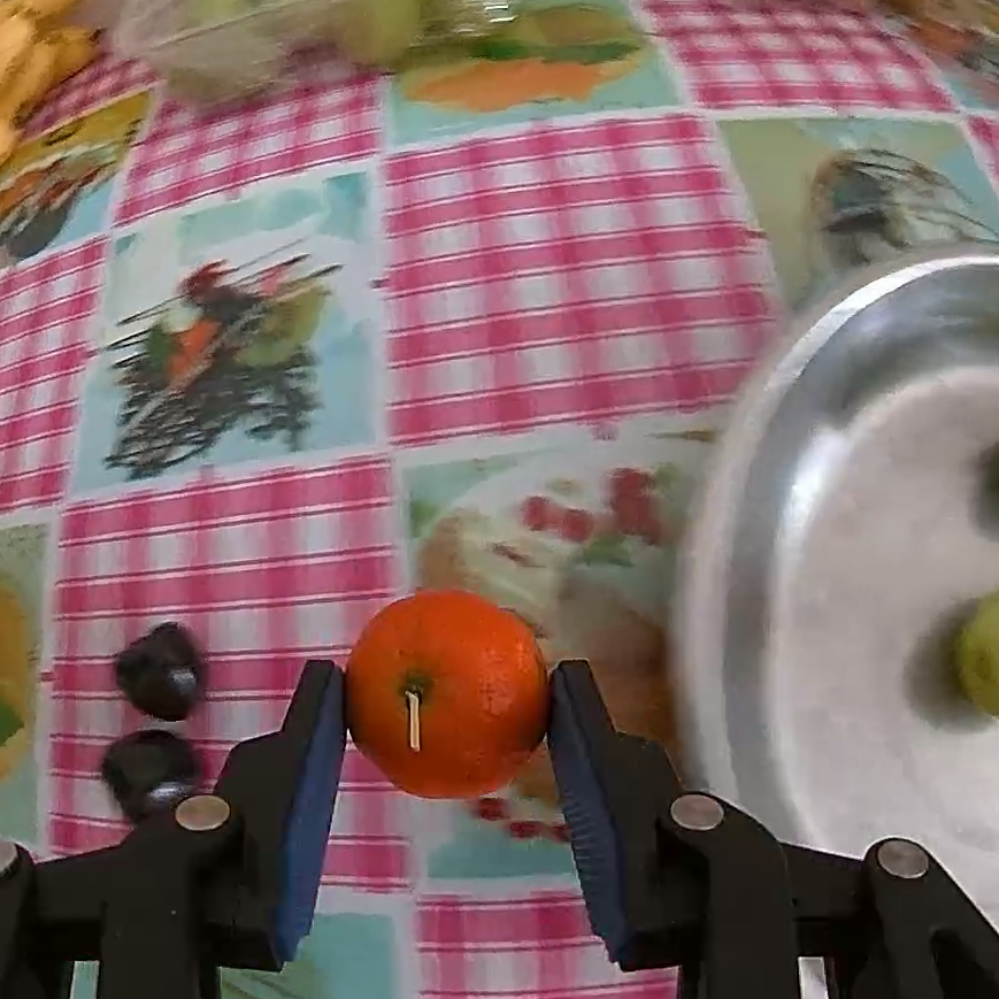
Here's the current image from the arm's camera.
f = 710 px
| the small orange @ (445, 673) width, estimated | 3.3 cm |
| the steel bowl range from camera | 16.6 cm |
| Euclidean distance the steel bowl @ (860, 506) to the small orange @ (445, 673) | 12.9 cm |
| camera range to the small orange @ (445, 673) | 10.7 cm |
